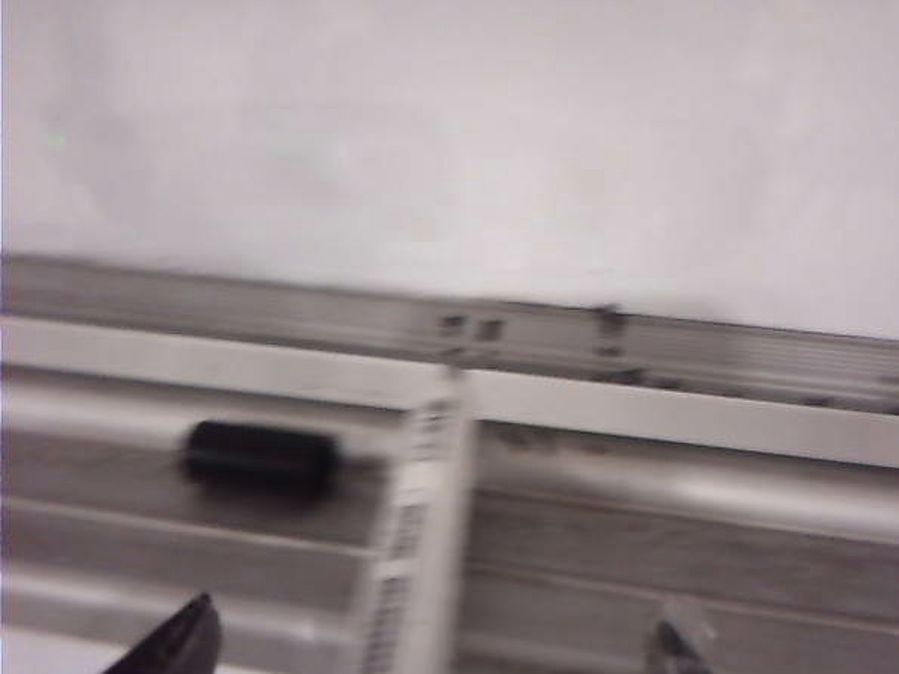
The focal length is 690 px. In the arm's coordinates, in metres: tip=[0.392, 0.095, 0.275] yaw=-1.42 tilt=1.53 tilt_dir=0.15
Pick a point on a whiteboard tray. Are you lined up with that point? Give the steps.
Whiteboard tray: at (725, 528)
Going straight down, the gripper lands at: (434, 638)
Gap right in the image ~ 0.059 m
Gap up in the image ~ 0.038 m
Image right, in the arm's axes = (cos(yaw), sin(yaw)) = (cos(-1.42), sin(-1.42)) = (0.150, -0.989)
Image up, in the arm's axes = (-sin(yaw), cos(yaw)) = (0.989, 0.150)
Move = gap right * image right + gap up * image up = 0.059 * (0.150, -0.989) + 0.038 * (0.989, 0.150) = (0.046, -0.053) m
Goal = tip + move = (0.392, 0.095) + (0.046, -0.053) = (0.438, 0.042) m
Distance to move = sqrt(0.046**2 + (-0.053)**2) = 0.070 m
Lined up (within 0.02 m)? 0.070 >= 0.02, so no
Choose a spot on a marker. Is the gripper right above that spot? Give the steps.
Marker: at (410, 559)
Going straight down, the gripper lands at: (434, 638)
Gap right in the image ~ -0.003 m
Gap up in the image ~ 0.007 m
Image right, in the arm's axes = (cos(yaw), sin(yaw)) = (cos(-1.42), sin(-1.42)) = (0.150, -0.989)
Image up, in the arm's axes = (-sin(yaw), cos(yaw)) = (0.989, 0.150)
Move = gap right * image right + gap up * image up = -0.003 * (0.150, -0.989) + 0.007 * (0.989, 0.150) = (0.006, 0.004) m
Goal = tip + move = (0.392, 0.095) + (0.006, 0.004) = (0.398, 0.099) m
Distance to move = sqrt(0.006**2 + 0.004**2) = 0.007 m
Lined up (within 0.02 m)? 0.007 < 0.02, so yes
